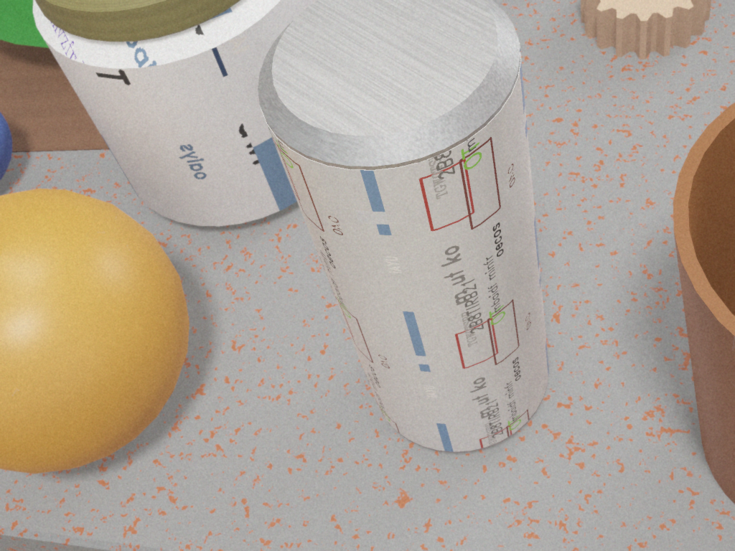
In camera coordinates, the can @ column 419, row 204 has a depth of 19.6 centimetres.
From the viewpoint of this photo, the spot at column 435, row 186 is 19.3 centimetres away.
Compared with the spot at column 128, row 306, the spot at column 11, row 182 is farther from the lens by 12.1 centimetres.
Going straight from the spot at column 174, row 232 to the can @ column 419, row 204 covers 18.3 centimetres.
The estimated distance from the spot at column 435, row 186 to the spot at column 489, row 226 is 2.3 centimetres.
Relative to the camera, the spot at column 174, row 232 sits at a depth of 36.1 centimetres.
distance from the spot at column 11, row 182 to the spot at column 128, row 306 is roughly 14.9 centimetres
